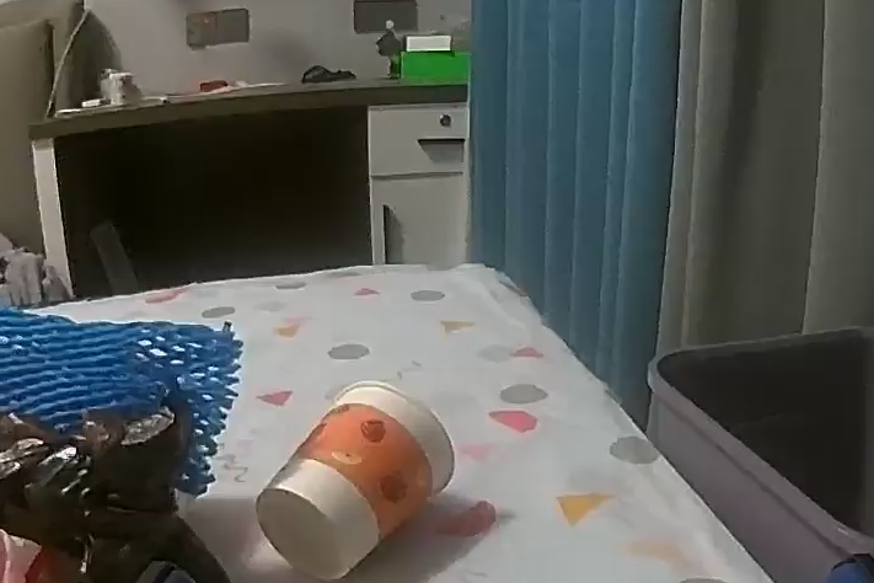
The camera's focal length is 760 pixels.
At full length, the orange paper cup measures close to 10 cm.
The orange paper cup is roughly 6 cm across.
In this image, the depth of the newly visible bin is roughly 54 cm.
